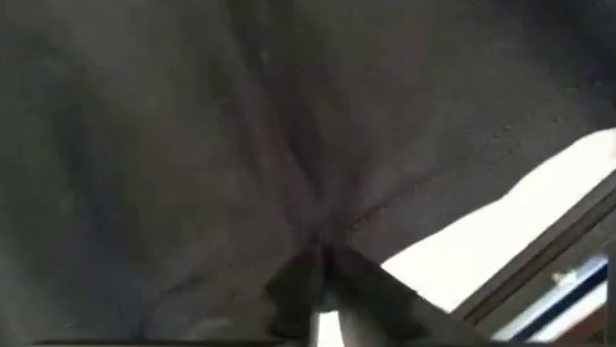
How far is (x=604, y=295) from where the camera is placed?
143 mm

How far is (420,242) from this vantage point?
139mm

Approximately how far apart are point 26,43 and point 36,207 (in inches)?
1.73

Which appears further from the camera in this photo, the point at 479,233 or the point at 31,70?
the point at 479,233

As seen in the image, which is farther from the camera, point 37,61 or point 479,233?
point 479,233

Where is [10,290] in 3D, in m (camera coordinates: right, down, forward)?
(-0.090, 0.036, 0.115)

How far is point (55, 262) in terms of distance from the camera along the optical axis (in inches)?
4.50

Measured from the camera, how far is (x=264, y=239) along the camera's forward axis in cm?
12.5

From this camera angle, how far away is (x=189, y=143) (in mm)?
111

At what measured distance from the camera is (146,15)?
3.77 inches

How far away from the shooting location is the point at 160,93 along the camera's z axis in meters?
0.104

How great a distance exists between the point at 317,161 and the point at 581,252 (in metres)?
0.097

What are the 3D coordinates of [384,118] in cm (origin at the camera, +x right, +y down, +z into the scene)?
(2.2, -1.6, 11.8)

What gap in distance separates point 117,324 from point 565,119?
0.159m

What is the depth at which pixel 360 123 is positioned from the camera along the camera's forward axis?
4.61 inches

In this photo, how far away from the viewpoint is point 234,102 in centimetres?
10.9

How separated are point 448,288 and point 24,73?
15.1cm

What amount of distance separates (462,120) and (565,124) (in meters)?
0.036

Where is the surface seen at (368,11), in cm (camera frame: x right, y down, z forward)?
(1.5, -4.2, 10.6)

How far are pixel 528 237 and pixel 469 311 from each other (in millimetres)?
36
